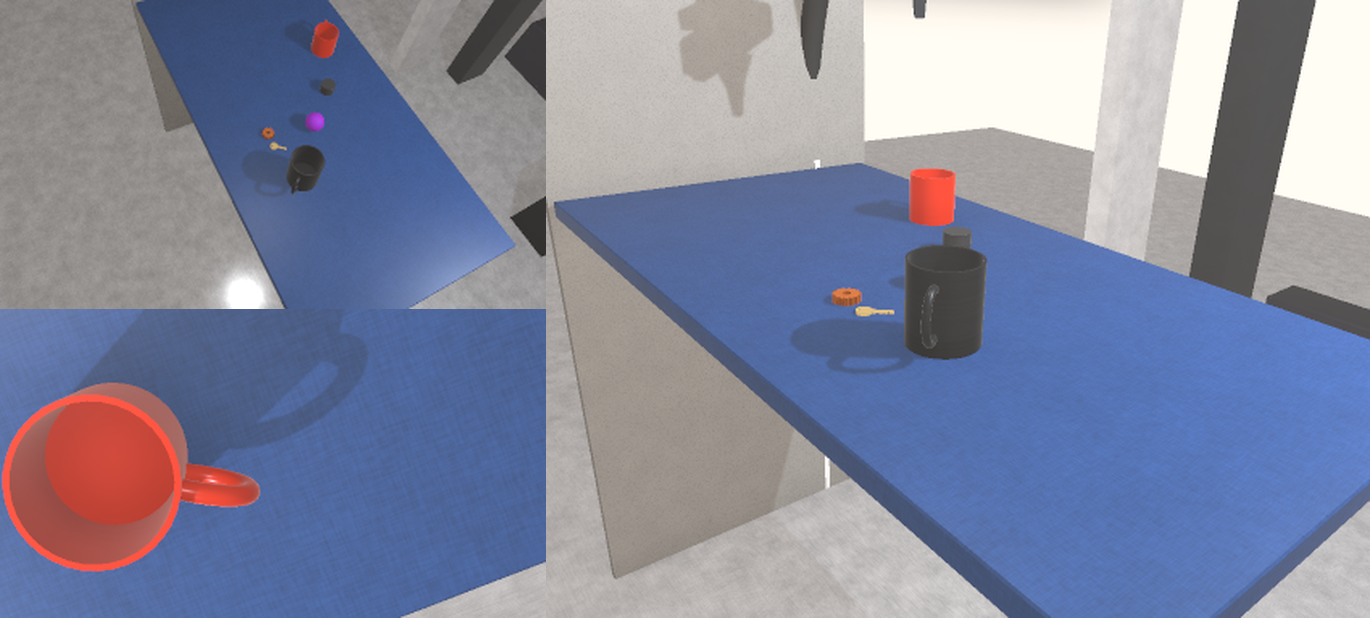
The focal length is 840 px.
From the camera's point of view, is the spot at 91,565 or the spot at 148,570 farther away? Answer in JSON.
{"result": "spot at 148,570"}
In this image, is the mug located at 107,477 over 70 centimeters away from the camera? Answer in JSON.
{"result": false}
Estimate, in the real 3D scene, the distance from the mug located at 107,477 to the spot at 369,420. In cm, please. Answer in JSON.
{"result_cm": 14.1}
